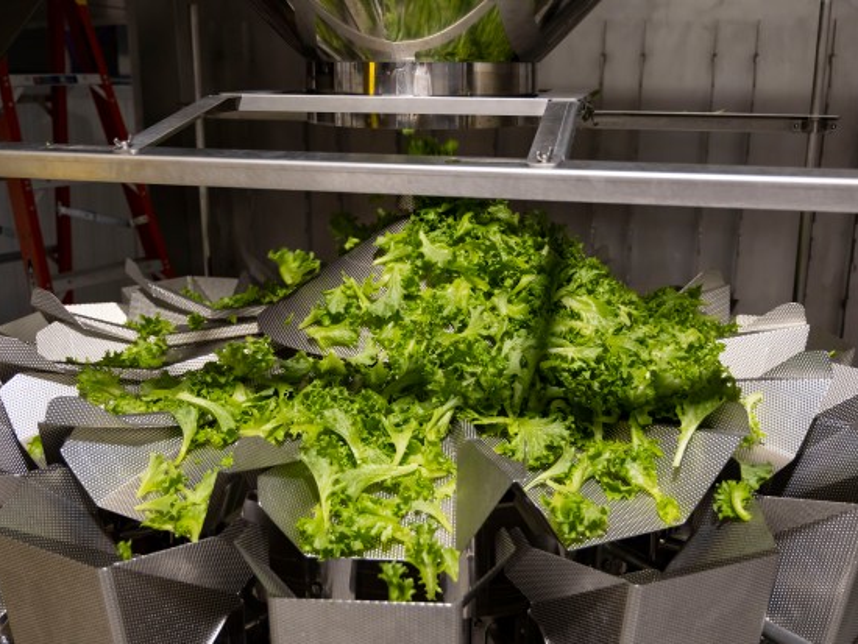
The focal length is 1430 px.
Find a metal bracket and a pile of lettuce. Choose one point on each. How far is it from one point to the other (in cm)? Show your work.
Metal bracket: at (177, 122), depth ≈ 207.4 cm
Pile of lettuce: at (440, 368), depth ≈ 231.3 cm
Gap in the image plane ≈ 53.0 cm
Depth gap = 231.3 − 207.4 = 23.9 cm
Distance = √(gap in the image plane² + depth gap²) = √(53.0² + 23.9²) = 58.1 cm
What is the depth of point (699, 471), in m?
2.15
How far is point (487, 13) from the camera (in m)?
2.16
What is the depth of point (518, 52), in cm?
228.2
